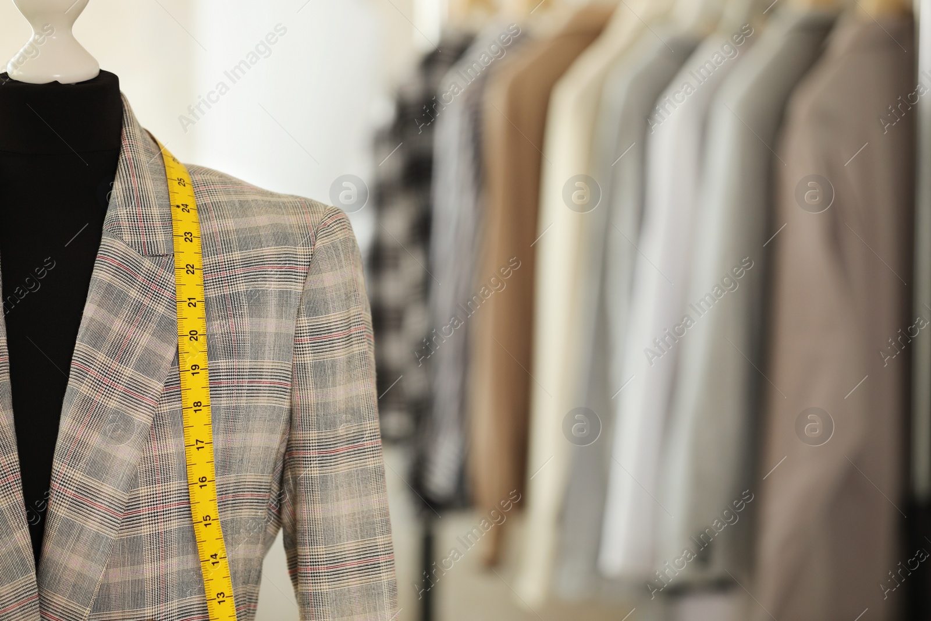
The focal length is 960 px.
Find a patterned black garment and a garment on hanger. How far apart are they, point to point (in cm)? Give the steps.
Patterned black garment: pixel (406, 245), depth ≈ 146.7 cm
Garment on hanger: pixel (612, 284), depth ≈ 124.7 cm
Gap in the image plane ≈ 28.8 cm
Depth gap = 146.7 − 124.7 = 22.0 cm
Straight-line distance = √(gap in the image plane² + depth gap²) = √(28.8² + 22.0²) = 36.2 cm
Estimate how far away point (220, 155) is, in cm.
144.9
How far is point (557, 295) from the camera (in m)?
1.263
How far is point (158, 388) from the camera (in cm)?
74.7
